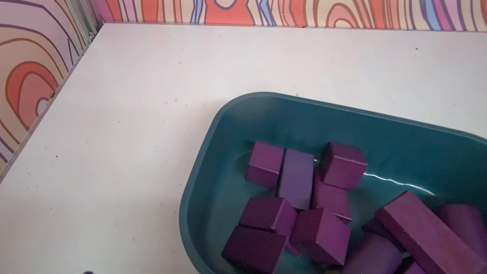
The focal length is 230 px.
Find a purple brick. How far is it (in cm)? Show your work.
Position in the image: (321, 234)
Opposite edges: (313, 260), (329, 209)
Apparent size = √((329 − 313)² + (260 − 209)²) = 53 px
Physical size ≈ 4.0 cm
Depth = focal length × physical size ÷ apparent size = 230 × 4.0 ÷ 53 = 17.4 cm
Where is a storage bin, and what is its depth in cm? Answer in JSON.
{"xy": [325, 119], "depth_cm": 21.5}
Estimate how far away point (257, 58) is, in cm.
36.0
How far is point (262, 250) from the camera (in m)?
0.175
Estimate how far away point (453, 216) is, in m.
0.191
